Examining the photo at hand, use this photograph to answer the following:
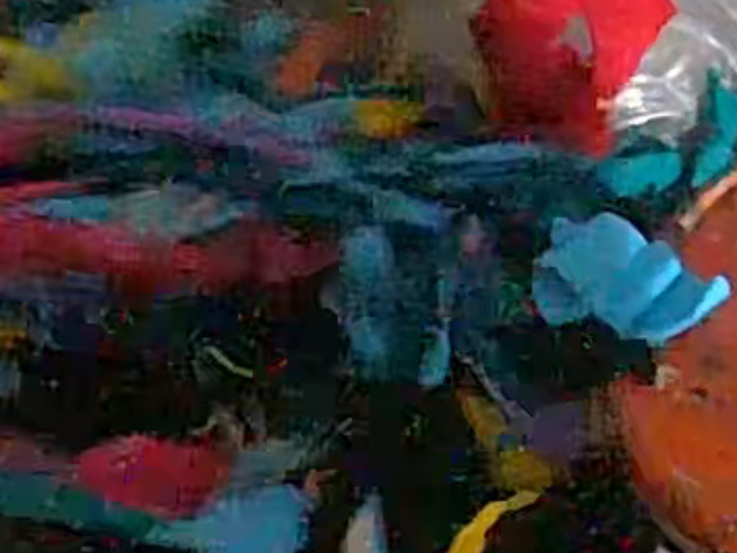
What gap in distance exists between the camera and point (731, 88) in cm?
54.6

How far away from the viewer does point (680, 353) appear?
0.49 meters

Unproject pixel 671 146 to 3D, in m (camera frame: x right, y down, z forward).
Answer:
(0.134, -0.058, 0.544)

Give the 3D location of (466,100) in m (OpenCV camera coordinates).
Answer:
(0.045, -0.080, 0.565)

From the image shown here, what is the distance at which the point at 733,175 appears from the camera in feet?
1.74

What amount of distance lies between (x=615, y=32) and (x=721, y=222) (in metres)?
0.10

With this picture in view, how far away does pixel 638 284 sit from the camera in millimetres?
506

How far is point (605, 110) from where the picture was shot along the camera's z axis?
21.25 inches

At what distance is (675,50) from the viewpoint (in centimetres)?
54.9

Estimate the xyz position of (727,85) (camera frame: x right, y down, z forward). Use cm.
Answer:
(16.1, -8.5, 54.6)

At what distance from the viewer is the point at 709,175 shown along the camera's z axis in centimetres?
53.7

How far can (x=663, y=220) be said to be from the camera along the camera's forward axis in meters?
0.53

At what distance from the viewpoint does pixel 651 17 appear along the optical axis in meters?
0.54
